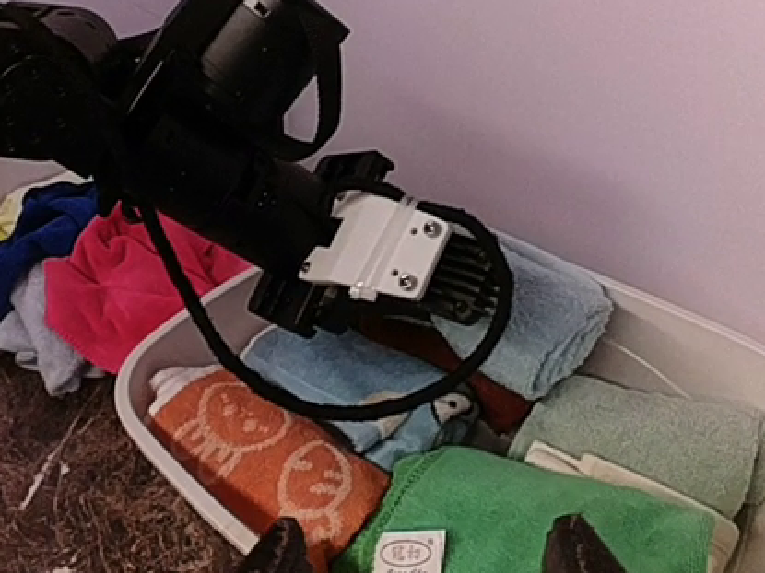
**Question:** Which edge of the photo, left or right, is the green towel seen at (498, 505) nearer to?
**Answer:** right

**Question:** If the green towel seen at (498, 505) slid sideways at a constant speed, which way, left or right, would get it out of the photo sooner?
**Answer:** right

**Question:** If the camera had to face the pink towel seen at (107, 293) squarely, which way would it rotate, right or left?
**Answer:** left

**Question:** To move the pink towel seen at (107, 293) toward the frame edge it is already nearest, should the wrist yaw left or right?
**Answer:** right

